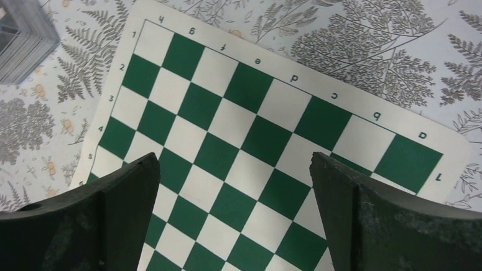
If I wanted my jaws lined up with the checkerboard near (211, 103), how far would I slide sideways? Answer in mm. Format: JSON Use signs: + is left. Answer: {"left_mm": 24}
Depth to the checkerboard near (211, 103), please. Answer in mm. Format: JSON Answer: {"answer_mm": 263}
